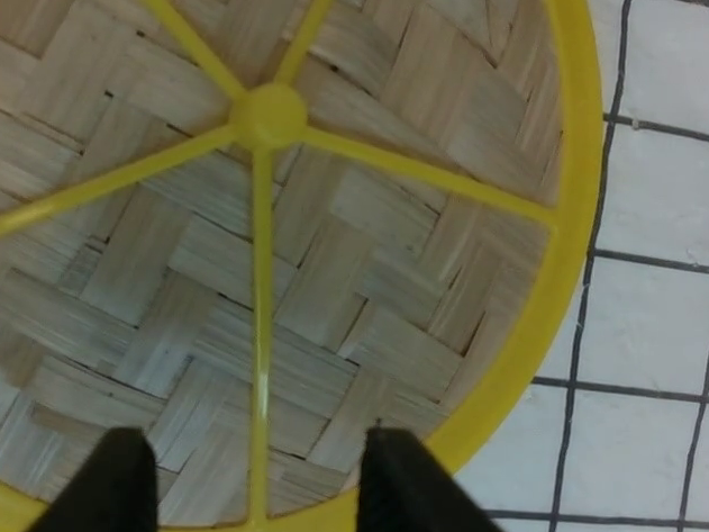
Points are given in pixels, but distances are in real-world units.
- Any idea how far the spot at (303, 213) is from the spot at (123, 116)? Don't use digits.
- Five centimetres.
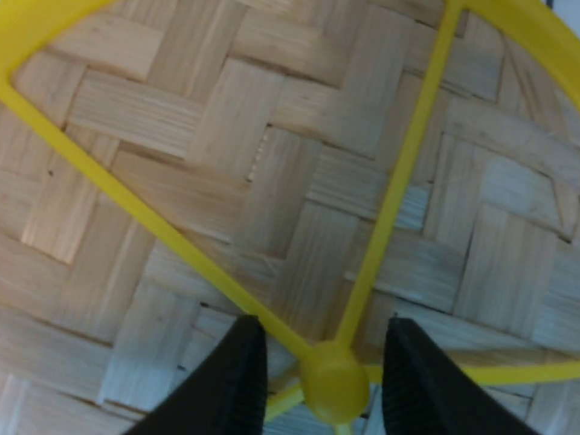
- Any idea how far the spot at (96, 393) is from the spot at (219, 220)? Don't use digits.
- Five centimetres.
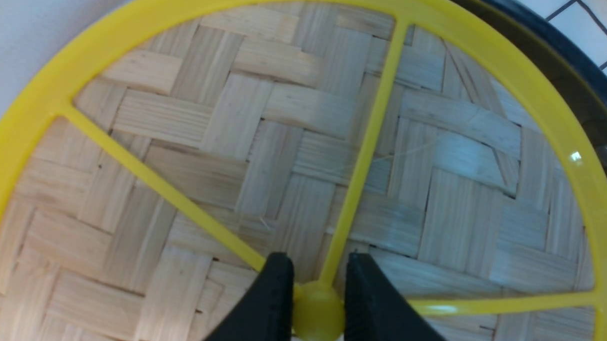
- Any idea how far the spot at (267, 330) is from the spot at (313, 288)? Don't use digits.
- Four centimetres.
